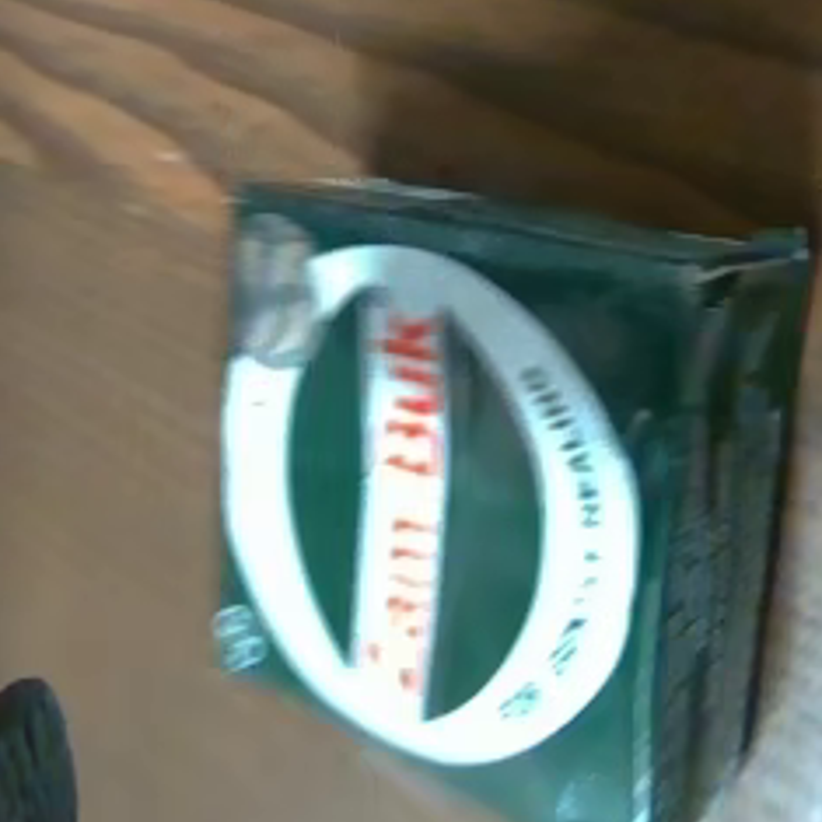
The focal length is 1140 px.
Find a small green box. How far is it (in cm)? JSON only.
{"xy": [508, 400], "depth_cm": 11.0}
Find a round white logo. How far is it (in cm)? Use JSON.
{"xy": [564, 655], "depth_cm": 11.1}
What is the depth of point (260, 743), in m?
0.18
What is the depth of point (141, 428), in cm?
19.4
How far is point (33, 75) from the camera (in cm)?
19.9
